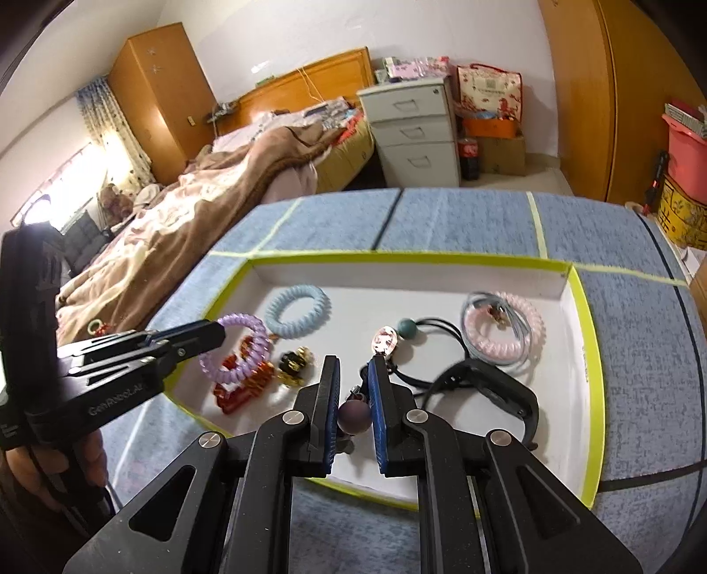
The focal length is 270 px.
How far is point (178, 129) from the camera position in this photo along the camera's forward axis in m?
1.52

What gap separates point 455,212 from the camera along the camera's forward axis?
25.1 cm

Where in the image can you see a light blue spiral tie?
(298,309)

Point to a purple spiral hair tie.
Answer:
(239, 371)

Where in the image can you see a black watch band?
(491, 389)

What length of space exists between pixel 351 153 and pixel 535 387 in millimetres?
1149

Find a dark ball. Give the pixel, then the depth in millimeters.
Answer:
(354,417), 99 millimeters

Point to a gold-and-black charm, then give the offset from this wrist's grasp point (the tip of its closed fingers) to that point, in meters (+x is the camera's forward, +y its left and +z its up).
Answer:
(294, 364), offset (0.043, 0.038, -0.008)

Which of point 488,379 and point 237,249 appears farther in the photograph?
point 237,249

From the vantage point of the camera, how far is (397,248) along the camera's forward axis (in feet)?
0.79

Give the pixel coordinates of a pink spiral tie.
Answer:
(504, 336)

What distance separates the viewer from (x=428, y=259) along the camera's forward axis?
7.15 inches

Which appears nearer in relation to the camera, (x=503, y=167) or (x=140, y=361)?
(x=140, y=361)

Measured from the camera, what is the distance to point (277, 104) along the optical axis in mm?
1510

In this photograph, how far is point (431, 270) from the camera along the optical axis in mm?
185

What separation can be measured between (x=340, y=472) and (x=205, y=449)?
95 mm

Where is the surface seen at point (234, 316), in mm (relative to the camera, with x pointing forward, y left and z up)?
(179, 82, -14)

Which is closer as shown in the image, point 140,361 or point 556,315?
point 140,361

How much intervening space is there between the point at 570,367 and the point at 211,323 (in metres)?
0.23

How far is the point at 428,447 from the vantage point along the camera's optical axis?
6.2 centimetres

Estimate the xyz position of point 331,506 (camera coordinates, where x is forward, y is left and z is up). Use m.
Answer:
(0.115, 0.011, -0.114)

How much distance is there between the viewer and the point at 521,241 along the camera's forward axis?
0.20 m

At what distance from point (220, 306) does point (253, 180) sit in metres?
0.59
